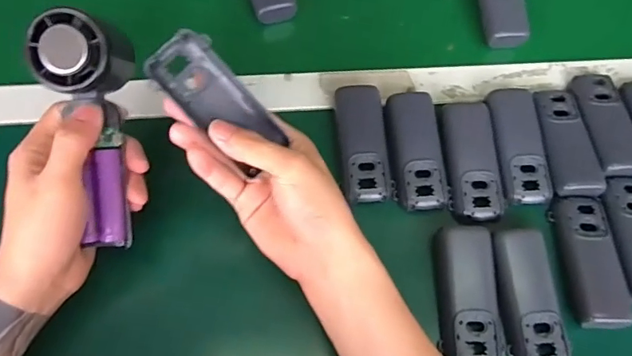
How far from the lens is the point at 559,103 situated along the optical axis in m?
0.449

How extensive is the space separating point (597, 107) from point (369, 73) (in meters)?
0.208

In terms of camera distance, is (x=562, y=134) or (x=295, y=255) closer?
(x=295, y=255)

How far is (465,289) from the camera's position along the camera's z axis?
1.261 ft

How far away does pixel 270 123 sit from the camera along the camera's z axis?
1.165 feet

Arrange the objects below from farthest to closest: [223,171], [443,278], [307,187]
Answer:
[443,278] → [223,171] → [307,187]

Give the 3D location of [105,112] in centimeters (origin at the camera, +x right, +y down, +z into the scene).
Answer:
(-14.6, -4.5, 34.6)

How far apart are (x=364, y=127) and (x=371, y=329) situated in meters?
0.182

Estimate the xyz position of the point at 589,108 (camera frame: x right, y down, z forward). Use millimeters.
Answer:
(247, -62, 450)

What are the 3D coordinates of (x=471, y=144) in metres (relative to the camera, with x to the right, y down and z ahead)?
(0.134, -0.029, 0.432)

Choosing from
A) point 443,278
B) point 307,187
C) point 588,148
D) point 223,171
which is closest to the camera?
point 307,187

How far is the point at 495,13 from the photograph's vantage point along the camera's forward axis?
485 millimetres

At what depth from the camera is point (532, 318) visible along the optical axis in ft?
1.225

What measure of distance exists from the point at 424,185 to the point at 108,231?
247 millimetres

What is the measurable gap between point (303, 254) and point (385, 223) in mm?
116

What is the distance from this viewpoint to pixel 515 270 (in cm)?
38.8

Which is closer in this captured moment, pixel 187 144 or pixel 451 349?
pixel 187 144

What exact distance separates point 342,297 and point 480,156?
186 mm

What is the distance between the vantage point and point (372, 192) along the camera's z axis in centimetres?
41.2

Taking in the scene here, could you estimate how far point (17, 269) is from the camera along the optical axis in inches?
12.53

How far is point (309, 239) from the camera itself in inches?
12.85

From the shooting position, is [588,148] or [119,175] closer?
[119,175]

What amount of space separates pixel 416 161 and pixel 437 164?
0.018m
